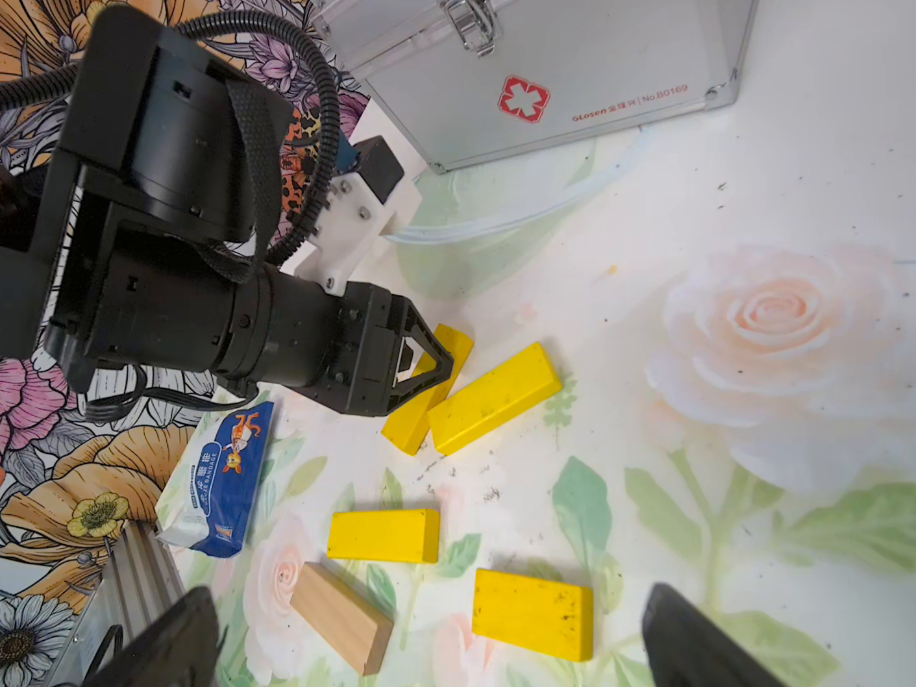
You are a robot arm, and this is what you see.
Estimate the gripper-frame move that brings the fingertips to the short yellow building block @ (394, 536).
left by 0.024 m, down by 0.144 m, forward by 0.146 m
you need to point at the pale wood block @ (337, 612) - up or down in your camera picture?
down
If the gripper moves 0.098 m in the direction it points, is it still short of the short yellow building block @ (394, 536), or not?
yes
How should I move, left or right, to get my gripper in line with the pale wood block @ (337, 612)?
left
